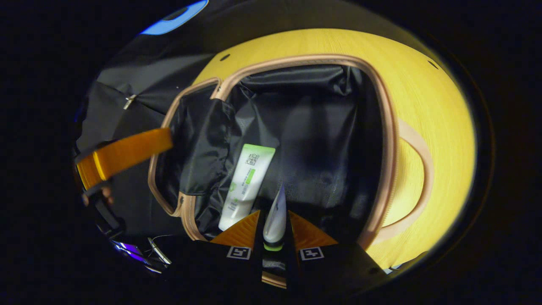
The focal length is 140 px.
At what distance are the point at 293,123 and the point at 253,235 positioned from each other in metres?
0.158

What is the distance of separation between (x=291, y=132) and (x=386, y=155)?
0.124m

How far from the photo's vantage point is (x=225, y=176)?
19.4 cm

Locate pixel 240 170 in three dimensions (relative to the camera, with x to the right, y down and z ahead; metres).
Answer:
(-0.042, 0.021, 0.178)

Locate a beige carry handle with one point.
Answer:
(428, 170)

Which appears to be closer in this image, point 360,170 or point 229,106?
point 360,170

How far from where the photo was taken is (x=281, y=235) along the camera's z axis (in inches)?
3.55

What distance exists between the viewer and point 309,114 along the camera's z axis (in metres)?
0.172

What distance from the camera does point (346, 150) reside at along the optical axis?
5.49 inches

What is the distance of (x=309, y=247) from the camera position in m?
0.068

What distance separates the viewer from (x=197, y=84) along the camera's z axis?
254 millimetres

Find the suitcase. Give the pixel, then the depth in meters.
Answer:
[296, 59], 0.138 meters

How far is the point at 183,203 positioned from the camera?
6.16 inches

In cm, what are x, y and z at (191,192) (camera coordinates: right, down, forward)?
(-11.2, 5.7, 15.8)

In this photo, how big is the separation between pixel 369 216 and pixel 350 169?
0.063 metres

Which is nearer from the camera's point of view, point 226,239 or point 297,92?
point 226,239

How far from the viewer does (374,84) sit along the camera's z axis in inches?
3.50

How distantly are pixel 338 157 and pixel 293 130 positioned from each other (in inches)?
2.85

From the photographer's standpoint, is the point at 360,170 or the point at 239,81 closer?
the point at 360,170
